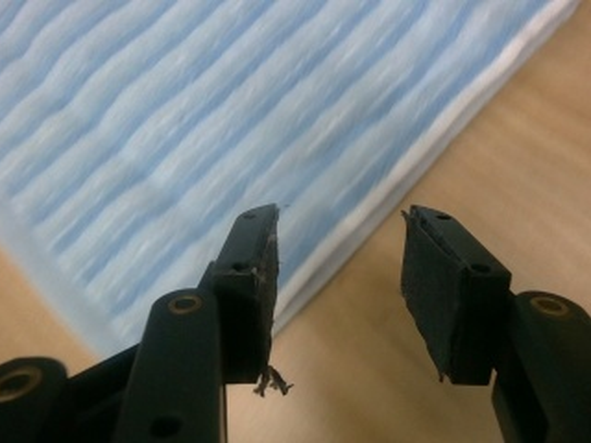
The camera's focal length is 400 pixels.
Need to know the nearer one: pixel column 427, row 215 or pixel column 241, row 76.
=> pixel column 427, row 215
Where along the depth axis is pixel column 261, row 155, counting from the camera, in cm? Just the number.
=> 17.3
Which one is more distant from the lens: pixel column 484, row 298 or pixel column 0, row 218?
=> pixel column 0, row 218
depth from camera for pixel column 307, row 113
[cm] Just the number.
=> 17.5
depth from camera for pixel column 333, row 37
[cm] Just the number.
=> 18.1
